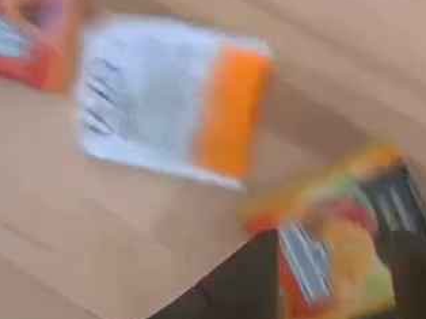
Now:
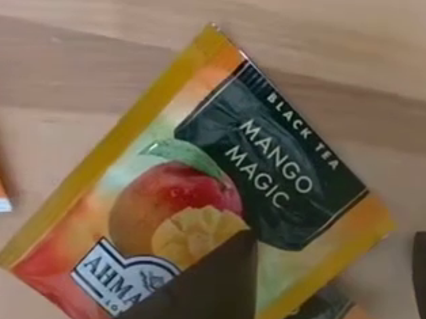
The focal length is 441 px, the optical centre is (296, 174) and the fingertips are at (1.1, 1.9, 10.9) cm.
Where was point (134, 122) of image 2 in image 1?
[332, 166]
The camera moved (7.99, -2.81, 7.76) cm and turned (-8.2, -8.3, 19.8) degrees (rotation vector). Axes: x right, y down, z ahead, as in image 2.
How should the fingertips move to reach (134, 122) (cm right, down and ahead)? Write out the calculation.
Same point in image 1: (332, 166)
Lens distortion: small
Corrected for the turn = (332, 166) rotated by (8.2, 8.3, -19.8) degrees = (381, 79)
Disparity in x = 381 − 134 = 247 px
Pixels from centre = 381 − 296 = 85 px
Depth = (focal length × move right − pixels from centre × move ahead) / disparity = (441 × 7.99 − 85 × 7.76) / 247 = (3523.59 − 659.6) / 247 = 2863.99 / 247 = 11.6 cm
Right of the camera = (x − centre x) × depth / focal length = (134 − 296) × 11.6 / 441 = -4.3 cm
Down from the camera = (y − centre y) × depth / focal length = (122 − 174) × 11.6 / 441 = -1.4 cm
From the fingertips = (right, down, depth) − fingertips = (-4.3, -1.4, 11.6) − (1.1, 1.9, 10.9) = (-5.4, -3.3, 0.7) cm
Between the fingers? no
